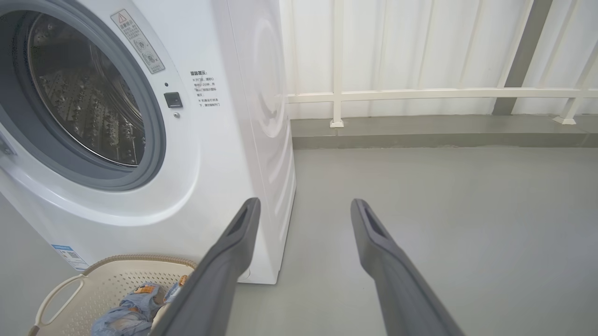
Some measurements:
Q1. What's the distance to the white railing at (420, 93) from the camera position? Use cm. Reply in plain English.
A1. The white railing at (420, 93) is at a depth of 106.1 cm.

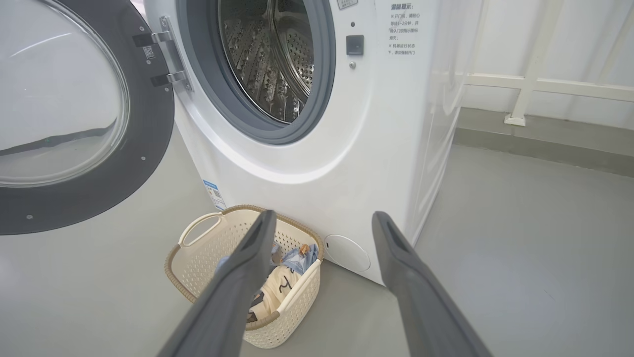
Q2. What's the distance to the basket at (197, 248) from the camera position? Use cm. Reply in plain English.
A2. The basket at (197, 248) is at a depth of 52.3 cm.

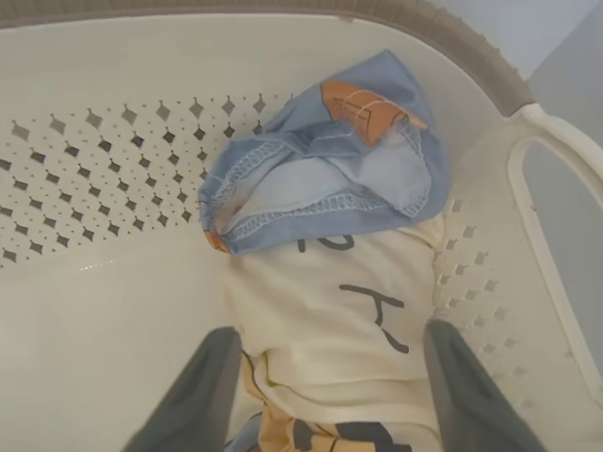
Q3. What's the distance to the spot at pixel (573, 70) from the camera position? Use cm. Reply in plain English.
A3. The spot at pixel (573, 70) is at a depth of 35.6 cm.

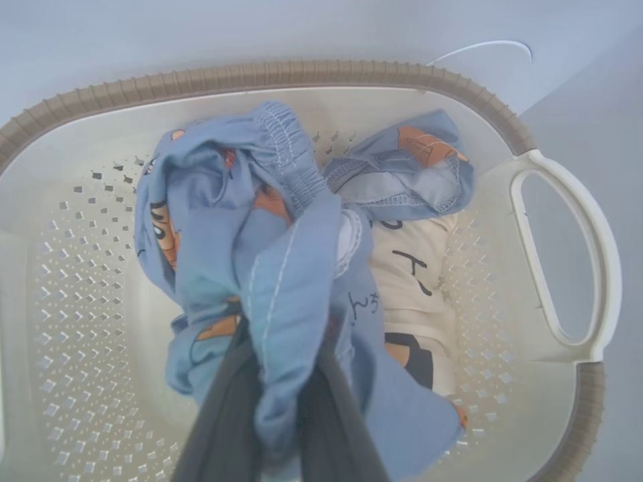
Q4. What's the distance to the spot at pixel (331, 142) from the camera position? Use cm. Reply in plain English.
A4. The spot at pixel (331, 142) is at a depth of 21.5 cm.

